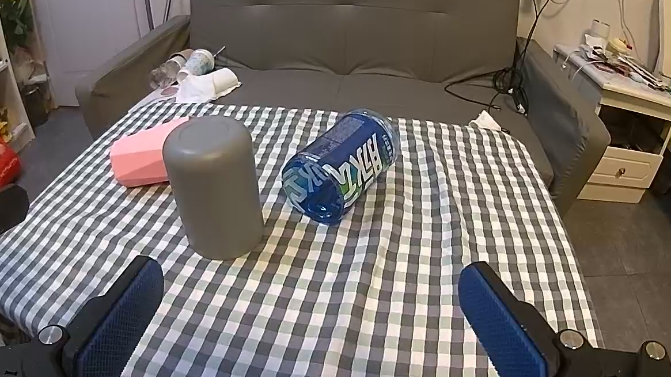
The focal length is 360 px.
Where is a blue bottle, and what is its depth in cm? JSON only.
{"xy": [330, 172], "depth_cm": 27.6}
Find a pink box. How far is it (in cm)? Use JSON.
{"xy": [135, 154], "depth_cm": 32.8}
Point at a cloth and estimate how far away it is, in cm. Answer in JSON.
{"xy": [330, 349], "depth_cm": 21.0}
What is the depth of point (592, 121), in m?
0.630
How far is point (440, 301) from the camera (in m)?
0.239
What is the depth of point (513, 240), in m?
0.283
